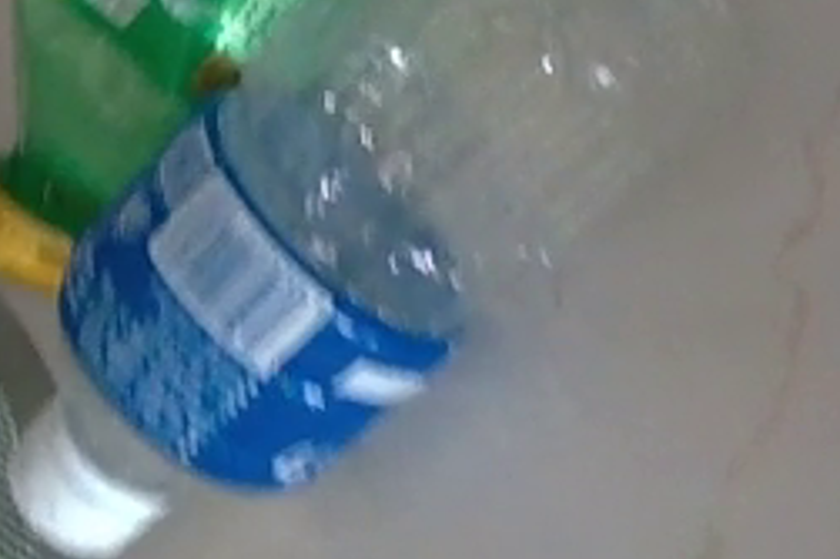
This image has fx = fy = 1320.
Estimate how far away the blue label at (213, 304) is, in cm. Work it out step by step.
True size: about 5.8 cm
Edge pixels: (114, 201), (345, 442)
Size in the image = sqrt((345 - 114)^2 + (442 - 201)^2) = 334 px
Depth = focal length * true size / size in the image = 1320 * 5.8 / 334 = 22.9 cm
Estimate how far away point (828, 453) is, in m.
0.216
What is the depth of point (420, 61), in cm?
20.4
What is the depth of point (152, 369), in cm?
22.1
